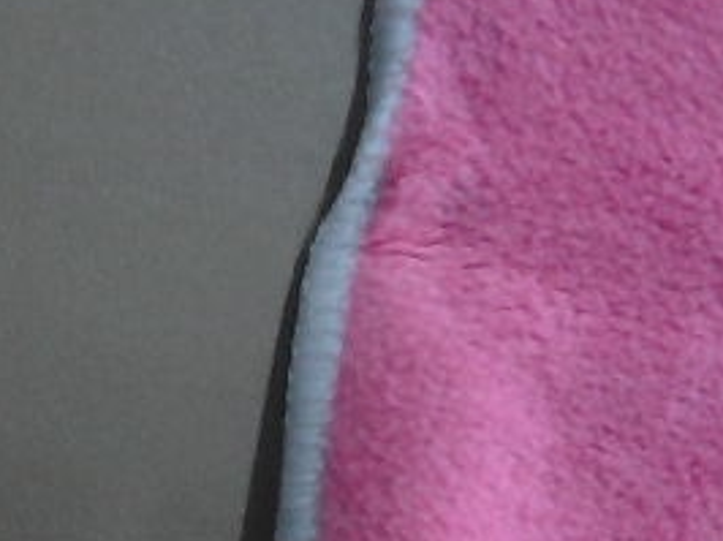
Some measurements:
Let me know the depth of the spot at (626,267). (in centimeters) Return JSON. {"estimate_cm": 18.0}
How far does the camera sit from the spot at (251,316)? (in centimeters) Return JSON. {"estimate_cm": 16.8}
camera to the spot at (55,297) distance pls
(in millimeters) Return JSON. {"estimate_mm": 161}
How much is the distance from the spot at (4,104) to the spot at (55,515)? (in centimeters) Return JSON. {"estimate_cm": 5.3}
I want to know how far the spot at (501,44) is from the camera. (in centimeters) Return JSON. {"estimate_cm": 17.9}
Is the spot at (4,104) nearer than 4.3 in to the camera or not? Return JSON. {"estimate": false}
